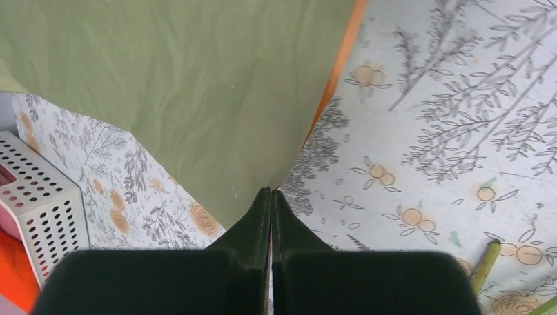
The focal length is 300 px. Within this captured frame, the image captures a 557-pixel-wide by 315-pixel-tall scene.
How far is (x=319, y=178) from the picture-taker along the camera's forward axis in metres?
0.212

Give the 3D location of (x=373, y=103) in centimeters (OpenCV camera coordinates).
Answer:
(5.5, -3.1, 17.2)

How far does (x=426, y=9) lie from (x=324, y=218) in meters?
0.148

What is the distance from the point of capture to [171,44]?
0.227 metres

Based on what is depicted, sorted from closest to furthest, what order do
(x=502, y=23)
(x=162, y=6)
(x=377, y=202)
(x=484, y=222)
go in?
(x=502, y=23) < (x=484, y=222) < (x=377, y=202) < (x=162, y=6)

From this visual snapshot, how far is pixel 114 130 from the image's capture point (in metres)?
0.323

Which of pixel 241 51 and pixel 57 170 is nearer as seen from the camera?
pixel 241 51

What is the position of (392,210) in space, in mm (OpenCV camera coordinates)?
(74, 35, 193)

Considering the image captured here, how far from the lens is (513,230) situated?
16.1cm

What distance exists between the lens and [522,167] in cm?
14.8

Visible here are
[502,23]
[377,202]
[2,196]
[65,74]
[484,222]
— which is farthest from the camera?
[2,196]

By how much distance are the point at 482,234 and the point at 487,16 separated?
0.384 ft

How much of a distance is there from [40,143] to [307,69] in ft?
1.505

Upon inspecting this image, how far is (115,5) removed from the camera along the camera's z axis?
0.246 m

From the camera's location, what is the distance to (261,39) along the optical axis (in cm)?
18.8

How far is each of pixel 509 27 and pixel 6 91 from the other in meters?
0.539

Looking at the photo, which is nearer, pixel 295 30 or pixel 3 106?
pixel 295 30

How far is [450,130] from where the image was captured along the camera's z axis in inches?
6.20

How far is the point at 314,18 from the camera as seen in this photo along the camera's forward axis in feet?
0.554

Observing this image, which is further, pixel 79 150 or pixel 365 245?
pixel 79 150

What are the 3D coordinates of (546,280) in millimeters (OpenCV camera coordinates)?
(148, 68, 163)

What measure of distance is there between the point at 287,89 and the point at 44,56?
1.044 ft
